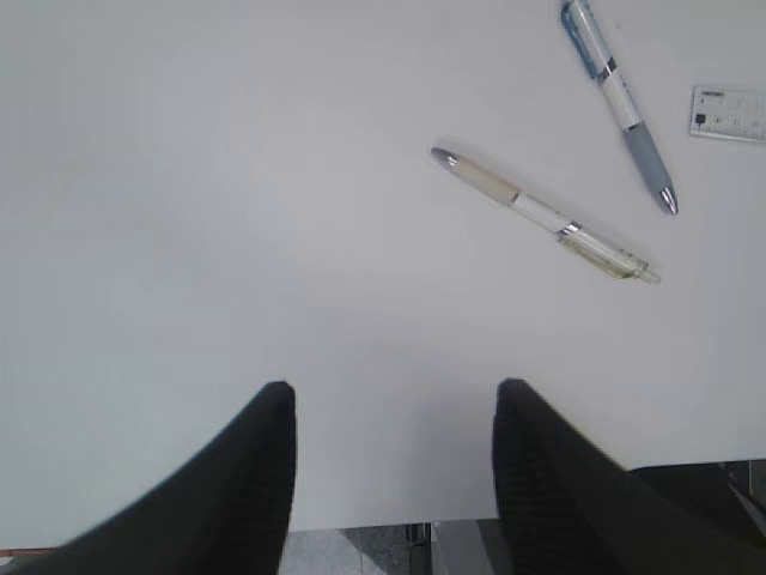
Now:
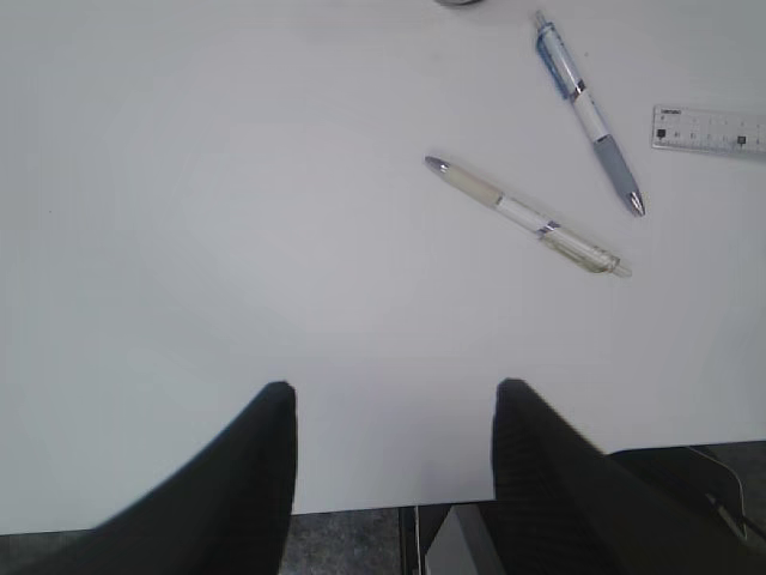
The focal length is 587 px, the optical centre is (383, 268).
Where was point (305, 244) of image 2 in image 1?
[299, 246]
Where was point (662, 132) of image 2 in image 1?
[701, 117]
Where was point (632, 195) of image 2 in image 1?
[665, 192]
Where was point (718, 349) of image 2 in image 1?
[750, 360]
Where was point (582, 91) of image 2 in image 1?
[612, 71]
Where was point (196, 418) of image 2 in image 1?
[185, 433]
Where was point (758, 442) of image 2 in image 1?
out of view
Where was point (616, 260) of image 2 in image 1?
[644, 265]
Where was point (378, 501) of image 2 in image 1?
[379, 518]
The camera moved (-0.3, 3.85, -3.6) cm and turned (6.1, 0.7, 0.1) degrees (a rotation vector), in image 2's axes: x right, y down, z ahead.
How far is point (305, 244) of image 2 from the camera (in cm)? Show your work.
In image 1: (299, 246)
Lens distortion: small
Corrected for the turn = (299, 246) rotated by (-6.1, -0.7, -0.1) degrees = (292, 309)
Disparity in y = 309 − 244 = 65 px
Pixels from centre = 309 − 268 = 41 px
Depth = (focal length × move down − pixels from centre × move ahead) ÷ disparity = (587 × 3.85 − 41 × (-3.6)) ÷ 65 = (2259.95 − (-147.6)) ÷ 65 = 2407.55 ÷ 65 = 37.0 cm
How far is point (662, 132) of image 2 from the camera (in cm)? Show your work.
In image 1: (701, 117)
Lens distortion: small
Corrected for the turn = (701, 117) rotated by (-6.1, -0.7, -0.1) degrees = (685, 182)
Disparity in y = 182 − 132 = 50 px
Pixels from centre = 182 − 268 = -86 px
Depth = (focal length × move down − pixels from centre × move ahead) ÷ disparity = (587 × 3.85 − (-86) × (-3.6)) ÷ 50 = (2259.95 − 309.6) ÷ 50 = 1950.35 ÷ 50 = 39.0 cm
